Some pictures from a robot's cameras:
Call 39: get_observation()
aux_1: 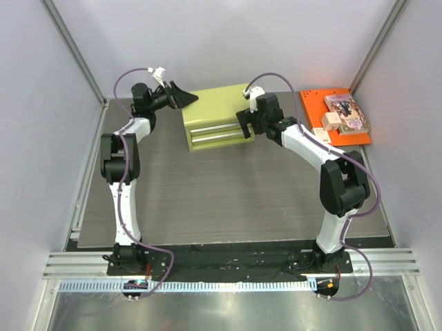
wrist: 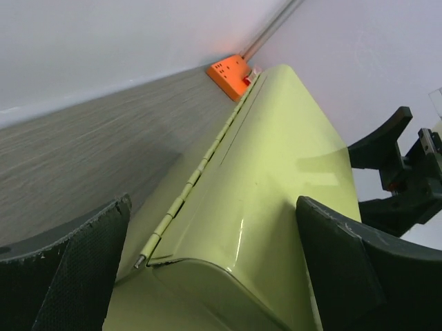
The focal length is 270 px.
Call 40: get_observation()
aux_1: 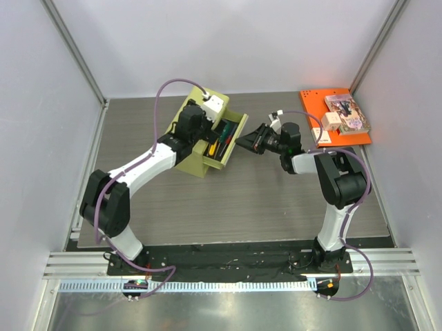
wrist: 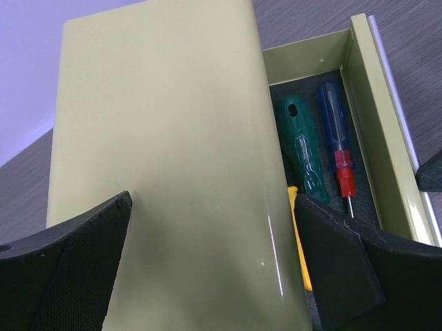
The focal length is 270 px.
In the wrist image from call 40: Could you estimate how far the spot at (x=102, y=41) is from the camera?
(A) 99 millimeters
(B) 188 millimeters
B
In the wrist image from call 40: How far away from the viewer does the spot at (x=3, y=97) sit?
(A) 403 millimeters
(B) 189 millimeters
A
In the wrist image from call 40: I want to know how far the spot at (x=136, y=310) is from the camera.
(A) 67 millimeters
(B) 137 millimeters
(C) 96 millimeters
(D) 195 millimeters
B
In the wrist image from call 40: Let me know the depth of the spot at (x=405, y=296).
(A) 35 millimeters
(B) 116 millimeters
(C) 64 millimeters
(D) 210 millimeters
C
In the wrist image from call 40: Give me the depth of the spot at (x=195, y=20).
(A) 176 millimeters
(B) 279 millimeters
A
